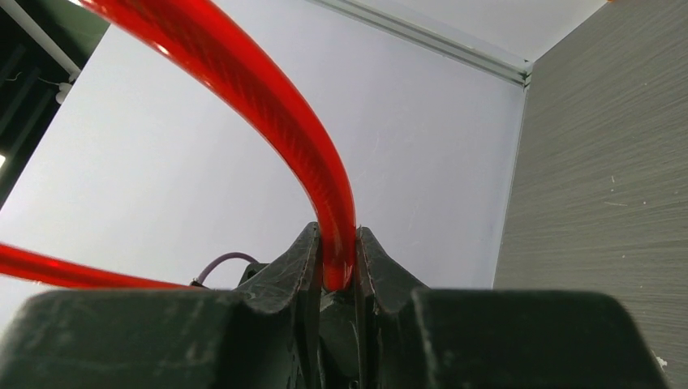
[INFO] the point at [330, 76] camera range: 81 cm
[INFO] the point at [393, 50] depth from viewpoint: 86 cm
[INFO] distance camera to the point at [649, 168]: 45 cm
